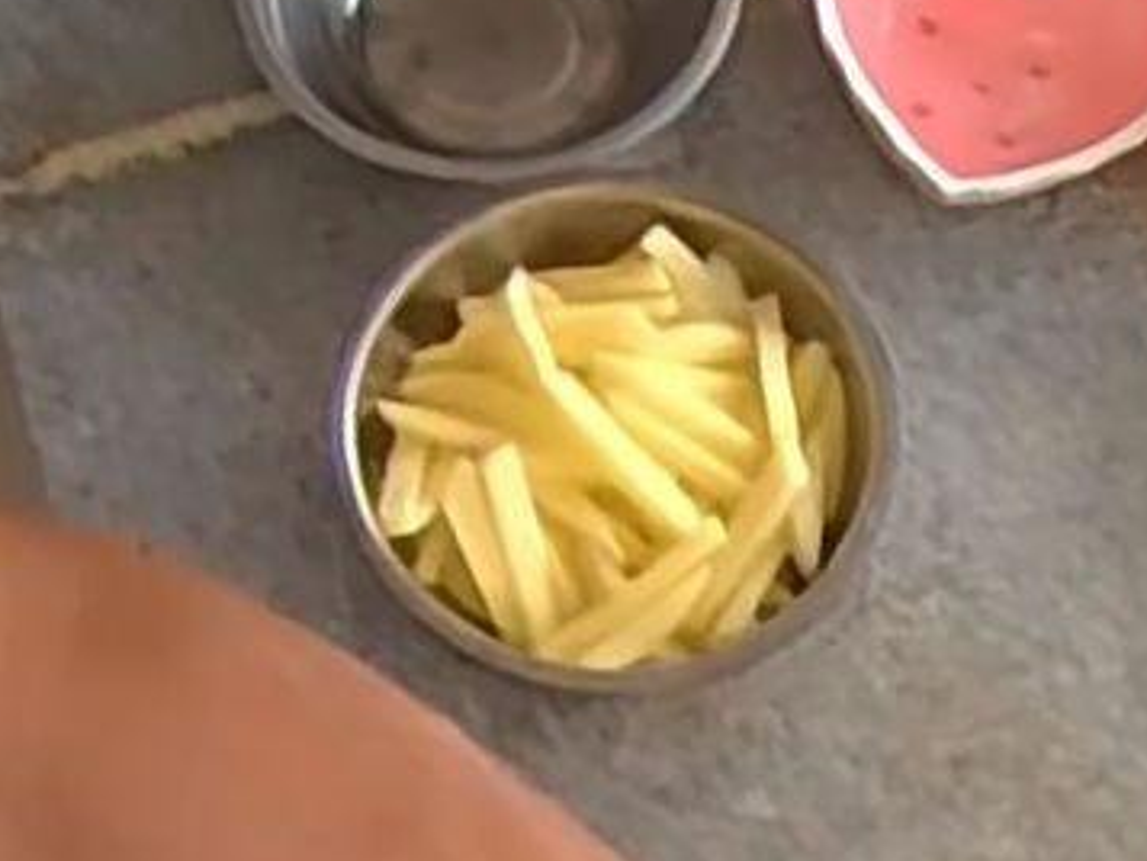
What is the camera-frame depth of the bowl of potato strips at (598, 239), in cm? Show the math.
Edge pixels: (332, 439), (896, 439)
Actual size across the view ~ 19.2 cm
Size in pixels = 896 - 332 = 564 px
Focal length ~ 2260 px
Depth = focal length * actual size / size in pixels = 2260 * 19.2 / 564 = 76.9 cm
